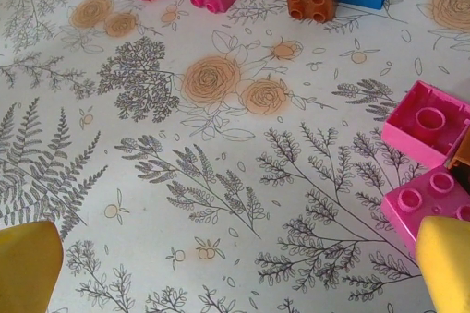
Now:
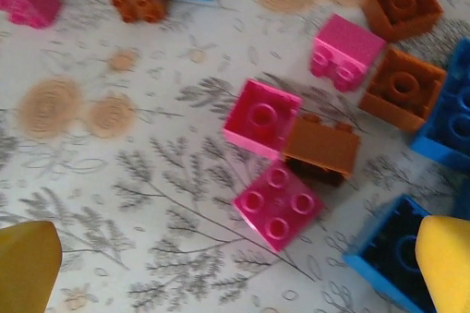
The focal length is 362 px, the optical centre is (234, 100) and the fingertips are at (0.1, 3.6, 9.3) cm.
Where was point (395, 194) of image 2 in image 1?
out of view
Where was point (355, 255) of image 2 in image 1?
out of view
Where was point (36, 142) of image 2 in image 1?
[195, 105]
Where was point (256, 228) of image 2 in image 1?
[407, 229]
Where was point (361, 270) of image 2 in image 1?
out of view
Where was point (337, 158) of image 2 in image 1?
out of view
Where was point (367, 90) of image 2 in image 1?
out of view
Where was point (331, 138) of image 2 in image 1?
out of view
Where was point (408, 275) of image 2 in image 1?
out of view
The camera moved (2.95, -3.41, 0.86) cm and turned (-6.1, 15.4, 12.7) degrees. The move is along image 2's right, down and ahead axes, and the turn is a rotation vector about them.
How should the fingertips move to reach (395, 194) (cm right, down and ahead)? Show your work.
Match in image 1: out of view, so can't triangulate
Estimated depth ≈ 18.2 cm
Right of the camera = (x − centre x) × depth / focal length = (395 − 234) × 18.2 / 362 = 8.1 cm
Down from the camera = (y − centre y) × depth / focal length = (194 − 100) × 18.2 / 362 = 4.7 cm
From the fingertips = (right, down, depth) − fingertips = (8.1, 4.7, 18.2) − (0.1, 3.6, 9.3) = (8.0, 1.1, 8.9) cm
If I closed now, would that point be between the fingertips? no
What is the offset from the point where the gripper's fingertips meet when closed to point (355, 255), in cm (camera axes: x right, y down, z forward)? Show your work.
Match in image 1: out of view, so can't triangulate
Estimated depth ≈ 13.8 cm
Right of the camera = (x − centre x) × depth / focal length = (355 − 234) × 13.8 / 362 = 4.6 cm
Down from the camera = (y − centre y) × depth / focal length = (255 − 100) × 13.8 / 362 = 5.9 cm
From the fingertips = (right, down, depth) − fingertips = (4.6, 5.9, 13.8) − (0.1, 3.6, 9.3) = (4.5, 2.3, 4.5) cm
If I closed now, would that point be between the fingertips? no
